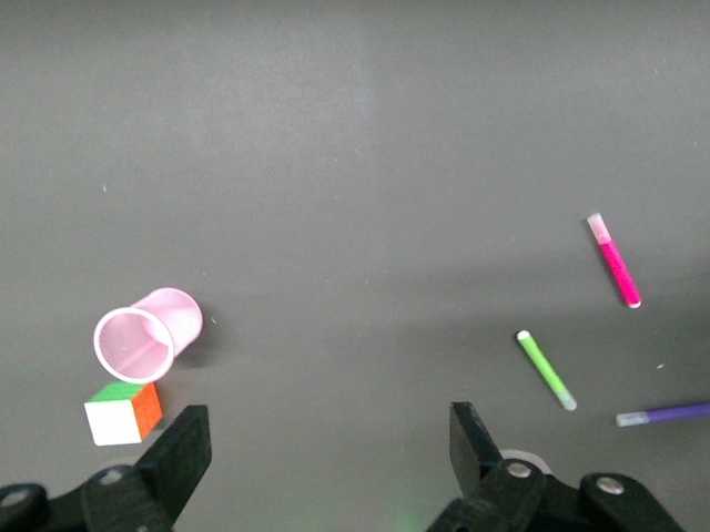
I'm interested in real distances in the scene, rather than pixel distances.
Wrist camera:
Question: How distant is pixel (365, 103) from pixel (564, 34)?
Answer: About 23.1 cm.

Question: Pixel (274, 468) is how far from the camera?
Answer: About 61.3 cm.

Question: I'm wondering how far pixel (399, 270) is from pixel (34, 105).
Answer: About 47.9 cm.

Question: Compared with pixel (365, 103), is pixel (357, 387) farther from the camera? (yes/no)
Answer: Yes.

